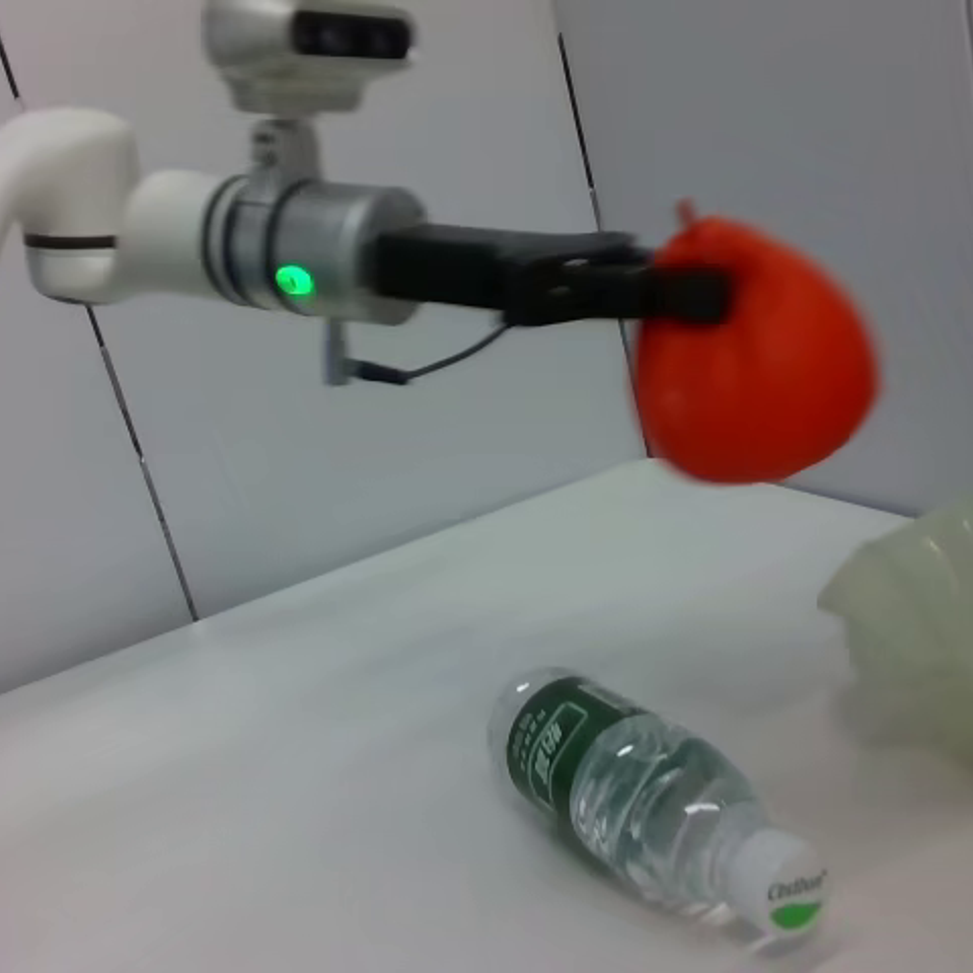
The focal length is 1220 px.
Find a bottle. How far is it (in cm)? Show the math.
Location: (647, 795)
Opposite edges: (609, 868), (712, 746)
Size in pixels = √((712 − 609)² + (868 − 746)²) = 160 px
Real size ≈ 6.1 cm
Distance from the camera = focal length × real size ÷ size in pixels = 1220 × 6.1 ÷ 160 = 46.5 cm
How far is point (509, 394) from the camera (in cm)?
101.3
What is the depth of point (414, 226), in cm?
52.0
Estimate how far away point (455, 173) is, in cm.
96.3
